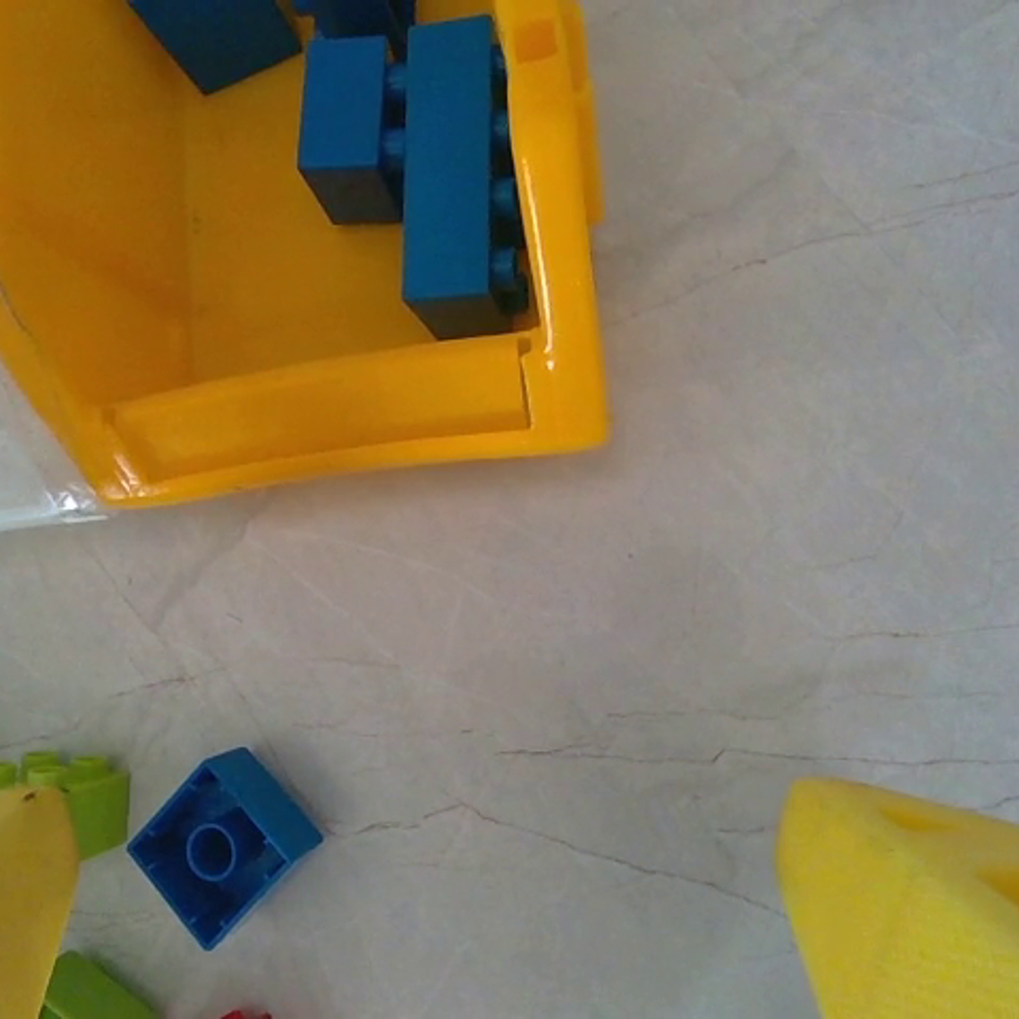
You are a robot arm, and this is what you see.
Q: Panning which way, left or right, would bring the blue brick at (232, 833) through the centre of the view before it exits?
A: Left.
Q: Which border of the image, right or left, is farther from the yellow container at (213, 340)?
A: Right.
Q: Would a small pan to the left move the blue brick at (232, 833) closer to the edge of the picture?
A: No.
